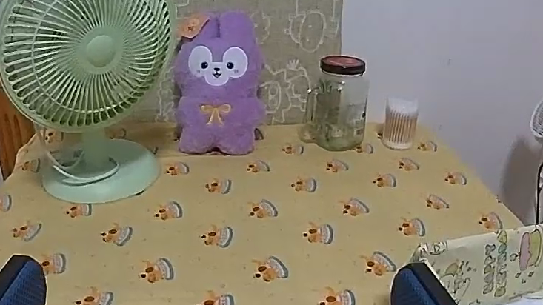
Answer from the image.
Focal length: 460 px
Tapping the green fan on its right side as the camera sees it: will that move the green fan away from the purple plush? yes
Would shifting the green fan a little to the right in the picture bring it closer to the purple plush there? yes
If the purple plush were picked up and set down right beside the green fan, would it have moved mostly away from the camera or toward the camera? toward the camera
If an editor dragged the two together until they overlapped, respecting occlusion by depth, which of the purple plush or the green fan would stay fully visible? the green fan
